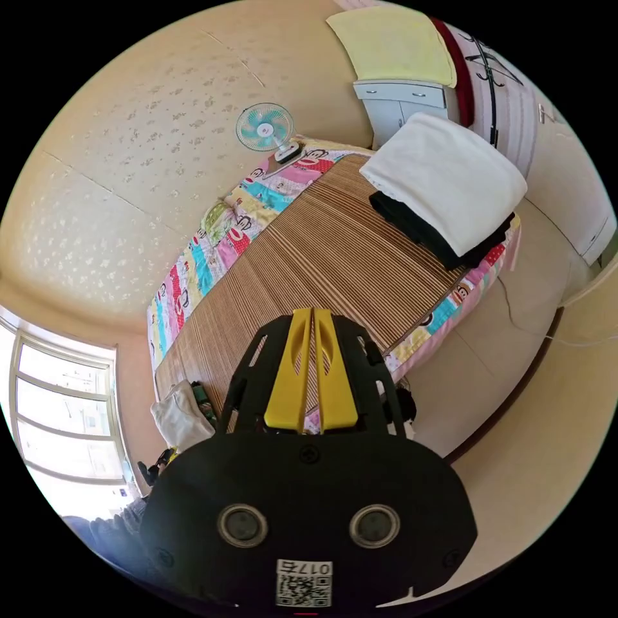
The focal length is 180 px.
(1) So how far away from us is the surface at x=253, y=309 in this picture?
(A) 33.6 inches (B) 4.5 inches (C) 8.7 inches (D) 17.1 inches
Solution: (A)
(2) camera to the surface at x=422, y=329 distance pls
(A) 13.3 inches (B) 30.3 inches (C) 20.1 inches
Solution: (C)
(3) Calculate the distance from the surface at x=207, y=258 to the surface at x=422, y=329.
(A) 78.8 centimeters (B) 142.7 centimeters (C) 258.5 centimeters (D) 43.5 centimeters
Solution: (B)
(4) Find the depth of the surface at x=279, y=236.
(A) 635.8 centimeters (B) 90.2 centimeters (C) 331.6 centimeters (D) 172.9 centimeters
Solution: (B)
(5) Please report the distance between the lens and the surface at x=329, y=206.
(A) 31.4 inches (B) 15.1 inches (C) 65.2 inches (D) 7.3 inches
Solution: (A)
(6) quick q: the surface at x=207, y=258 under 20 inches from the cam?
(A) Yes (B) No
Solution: (B)
